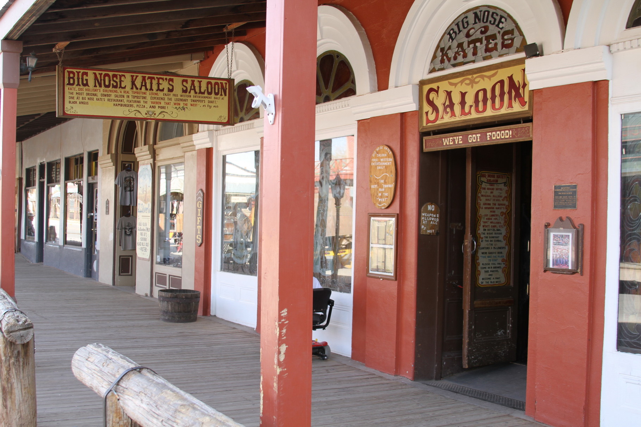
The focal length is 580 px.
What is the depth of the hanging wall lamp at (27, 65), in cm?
704.3
